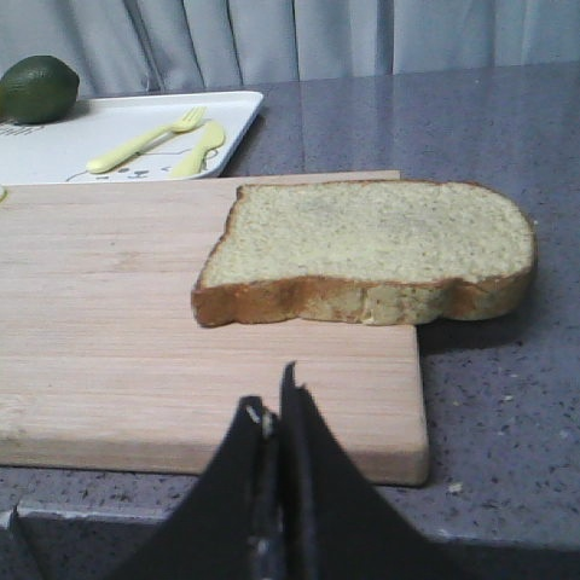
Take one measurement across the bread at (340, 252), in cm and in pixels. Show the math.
True span ≈ 13.7 cm
Edges: (210, 254), (535, 251)
Span in the image = √((535 - 210)² + (254 - 251)²) = 325 px
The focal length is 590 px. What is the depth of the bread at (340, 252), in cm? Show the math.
Depth = focal length · true span / span in the image = 590 · 13.7 / 325 = 24.9 cm
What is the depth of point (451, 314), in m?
0.235
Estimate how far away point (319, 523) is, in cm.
7.1
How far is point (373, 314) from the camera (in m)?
0.235
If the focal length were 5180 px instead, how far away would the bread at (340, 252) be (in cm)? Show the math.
Depth = focal length · true span / span in the image = 5180 · 13.7 / 325 = 218.4 cm
